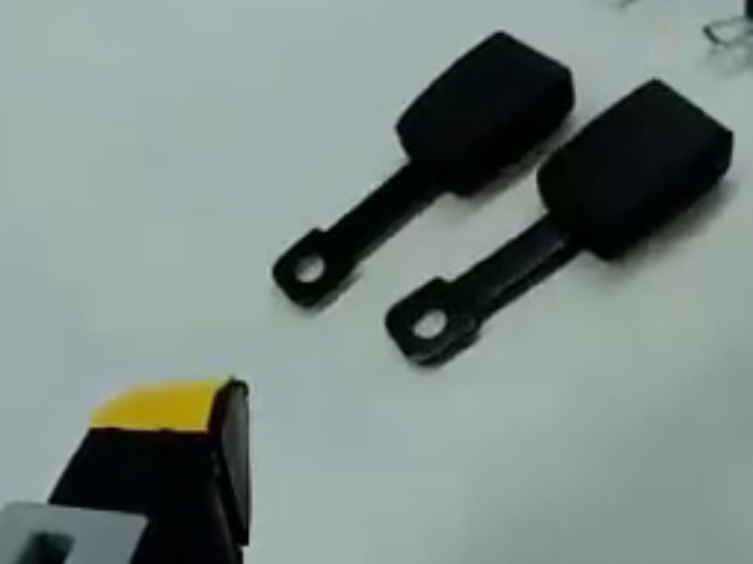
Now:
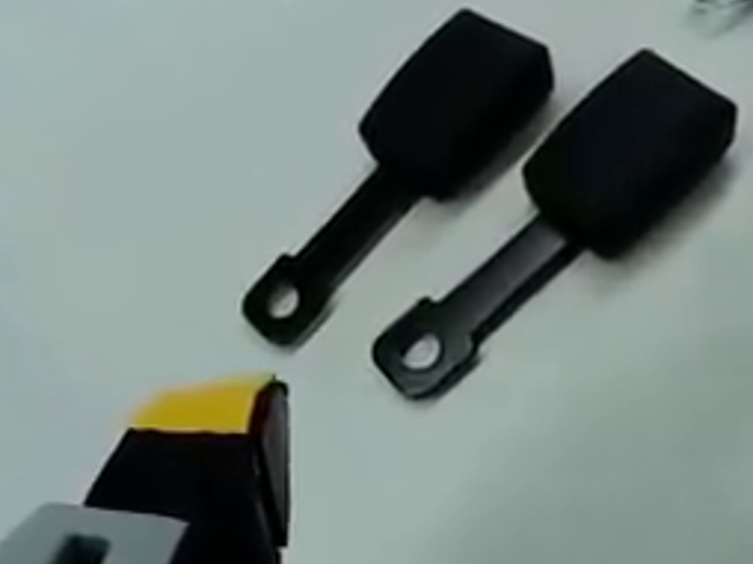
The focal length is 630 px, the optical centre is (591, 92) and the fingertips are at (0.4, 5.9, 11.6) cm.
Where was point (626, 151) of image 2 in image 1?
[632, 166]
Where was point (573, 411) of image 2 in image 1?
[564, 388]
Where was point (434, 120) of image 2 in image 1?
[463, 125]
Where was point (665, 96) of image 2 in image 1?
[671, 121]
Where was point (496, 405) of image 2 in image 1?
[497, 379]
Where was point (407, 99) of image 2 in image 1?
[440, 105]
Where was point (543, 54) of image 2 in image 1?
[567, 77]
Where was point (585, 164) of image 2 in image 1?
[594, 175]
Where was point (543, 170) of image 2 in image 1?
[555, 177]
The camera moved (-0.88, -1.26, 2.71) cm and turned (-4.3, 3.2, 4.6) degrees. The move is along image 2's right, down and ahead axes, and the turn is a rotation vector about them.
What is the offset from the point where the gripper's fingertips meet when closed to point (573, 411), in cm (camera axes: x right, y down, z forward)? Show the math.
Match in image 1: (564, 388)
Lens distortion: large, but it has little effect on this depth
With the camera's turn undone = (564, 388) rotated by (4.3, -3.2, -4.6) degrees = (551, 335)
Shift in y = 335 - 411 = -76 px
Pixels from centre = 335 - 92 = 243 px
Depth = (focal length * move down - pixels from centre * move ahead) / shift = (630 * (-1.26) - 243 * 2.71) / (-76) = (-793.8 - 658.53) / (-76) = -1452.33 / (-76) = 19.1 cm
Right of the camera ≈ -0.6 cm
Down from the camera ≈ 10.6 cm
From the fingertips = (right, down, depth) - fingertips = (-0.6, 10.6, 19.1) - (0.4, 5.9, 11.6) = (-1.0, 4.7, 7.5) cm
Would the fingertips close on that exact spot? no
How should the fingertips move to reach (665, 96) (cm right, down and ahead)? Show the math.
Match in image 1: (671, 121)
Lens distortion: small
With the camera's turn undone = (671, 121) rotated by (4.3, -3.2, -4.6) degrees = (636, 69)
Shift in x = 636 - 665 = -29 px
Pixels from centre = 636 - 591 = 45 px
Depth = (focal length * move right - pixels from centre * move ahead) / shift = (630 * (-0.88) - 45 * 2.71) / (-29) = (-554.4 - 121.95) / (-29) = -676.35 / (-29) = 23.3 cm
Right of the camera = (x - centre x) * depth / focal length = (665 - 591) * 23.3 / 630 = 2.7 cm
Down from the camera = (y - centre y) * depth / focal length = (96 - 92) * 23.3 / 630 = 0.1 cm
From the fingertips = (right, down, depth) - fingertips = (2.7, 0.1, 23.3) - (0.4, 5.9, 11.6) = (2.3, -5.8, 11.7) cm
Would the fingertips close on that exact spot? no
